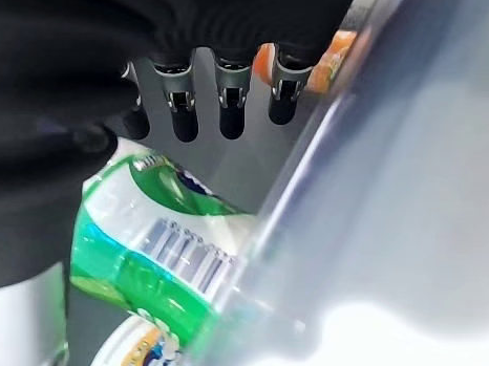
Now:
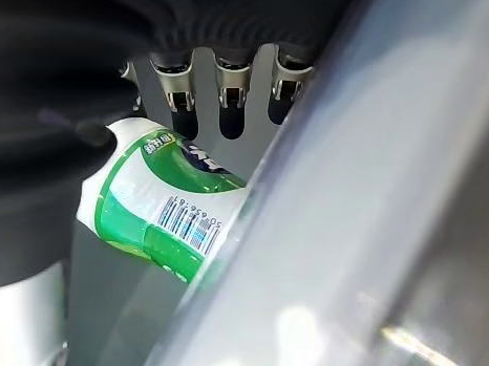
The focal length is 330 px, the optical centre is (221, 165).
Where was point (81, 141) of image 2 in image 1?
on the gripper
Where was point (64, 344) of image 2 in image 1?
on the gripper
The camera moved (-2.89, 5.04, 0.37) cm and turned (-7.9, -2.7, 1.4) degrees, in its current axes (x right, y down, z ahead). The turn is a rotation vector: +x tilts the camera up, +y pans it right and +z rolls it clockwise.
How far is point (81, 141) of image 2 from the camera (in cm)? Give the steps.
In image 1: it moves with the camera, so can't triangulate
Depth ≈ 6.5 cm
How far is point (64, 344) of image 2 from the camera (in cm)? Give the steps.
In image 1: it moves with the camera, so can't triangulate
Depth ≈ 8.7 cm
